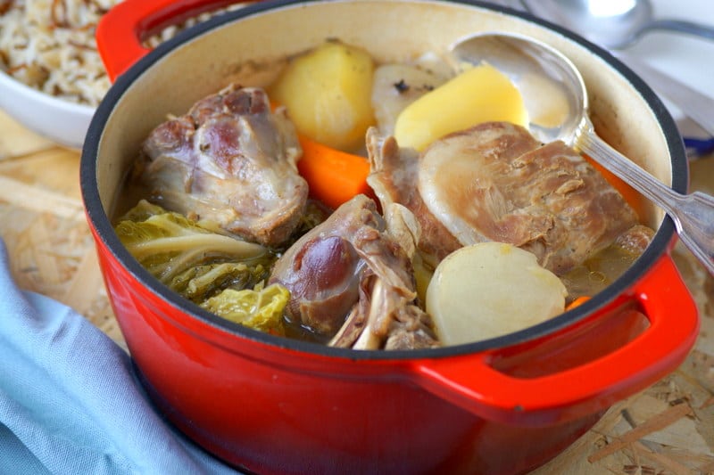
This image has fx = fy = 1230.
Input: Is the carrot piece near column 333, row 173 more than 4 centimeters in width? True or false?
Output: False.
Input: Say which is nearer to the lens: the braised meat piece near column 502, row 194 or the pot handle near column 581, row 378.
Output: pot handle
Input: Work out how far the green cabbage near column 205, row 266 is from the camera's viewpoint. Use centimeters. Number only.
Output: 50.5
